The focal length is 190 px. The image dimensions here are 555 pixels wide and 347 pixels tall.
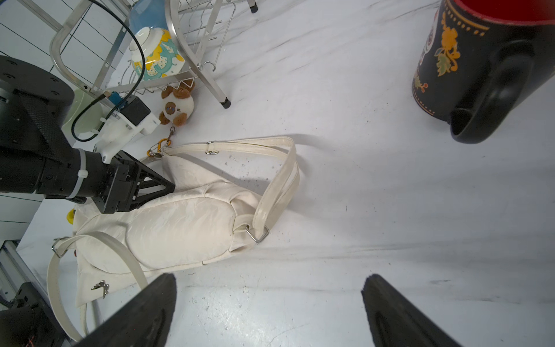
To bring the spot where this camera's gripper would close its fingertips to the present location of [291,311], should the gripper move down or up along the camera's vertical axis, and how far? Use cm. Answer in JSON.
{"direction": "down", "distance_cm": 9.6}

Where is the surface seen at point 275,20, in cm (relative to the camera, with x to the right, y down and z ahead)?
(1.2, -28.4, 38.6)

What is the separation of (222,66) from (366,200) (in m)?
0.365

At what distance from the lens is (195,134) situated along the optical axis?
1.222ft

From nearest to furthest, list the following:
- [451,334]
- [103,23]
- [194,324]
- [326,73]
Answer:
[451,334]
[194,324]
[326,73]
[103,23]

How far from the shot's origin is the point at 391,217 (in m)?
0.212

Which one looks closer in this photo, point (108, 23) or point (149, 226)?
point (149, 226)

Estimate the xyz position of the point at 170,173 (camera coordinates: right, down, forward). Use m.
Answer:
(-0.166, 0.000, 0.324)

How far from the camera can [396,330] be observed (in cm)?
7.3

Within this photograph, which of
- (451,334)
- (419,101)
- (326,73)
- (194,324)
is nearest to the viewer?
(451,334)

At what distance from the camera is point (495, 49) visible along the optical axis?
0.465 ft

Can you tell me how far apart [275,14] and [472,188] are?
16.35 inches

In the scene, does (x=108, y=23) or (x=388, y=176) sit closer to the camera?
(x=388, y=176)

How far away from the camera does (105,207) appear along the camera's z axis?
0.778ft

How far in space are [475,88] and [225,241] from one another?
0.280 meters

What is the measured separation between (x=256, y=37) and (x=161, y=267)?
414 mm

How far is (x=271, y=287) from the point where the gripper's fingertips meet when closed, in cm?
16.2

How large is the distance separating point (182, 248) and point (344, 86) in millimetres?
304

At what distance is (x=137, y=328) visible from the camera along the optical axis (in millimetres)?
68

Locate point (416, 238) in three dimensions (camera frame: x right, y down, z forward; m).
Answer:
(0.151, 0.062, 0.199)

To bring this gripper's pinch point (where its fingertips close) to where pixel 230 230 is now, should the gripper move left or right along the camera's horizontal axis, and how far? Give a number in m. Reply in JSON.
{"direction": "left", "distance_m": 0.047}

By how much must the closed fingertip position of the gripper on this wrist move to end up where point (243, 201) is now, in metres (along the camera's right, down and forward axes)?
(-0.033, -0.018, 0.151)

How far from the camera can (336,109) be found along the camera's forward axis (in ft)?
0.908

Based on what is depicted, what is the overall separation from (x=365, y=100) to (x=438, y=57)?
90 millimetres

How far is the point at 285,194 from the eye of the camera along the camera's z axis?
0.244 meters

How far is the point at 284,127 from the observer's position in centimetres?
30.1

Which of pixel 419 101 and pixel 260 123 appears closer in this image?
pixel 419 101
